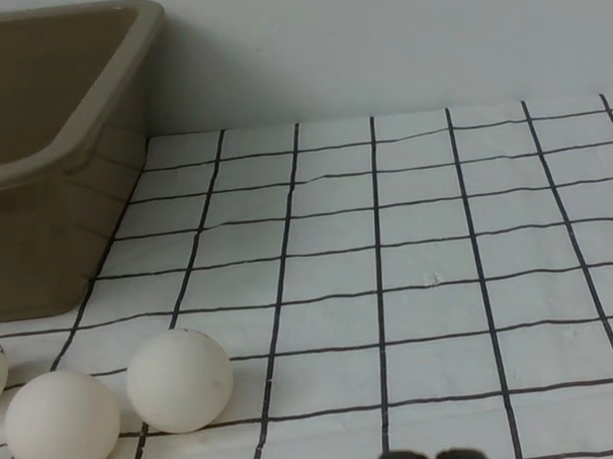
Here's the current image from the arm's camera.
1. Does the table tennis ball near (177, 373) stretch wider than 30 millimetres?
Yep
